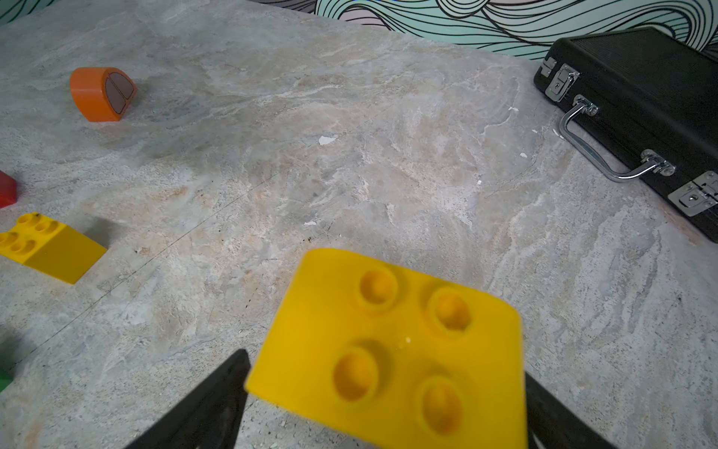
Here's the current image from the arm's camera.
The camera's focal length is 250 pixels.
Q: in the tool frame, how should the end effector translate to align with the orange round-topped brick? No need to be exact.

0.30 m to the left, 0.08 m up

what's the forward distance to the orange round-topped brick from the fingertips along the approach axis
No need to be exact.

0.25 m

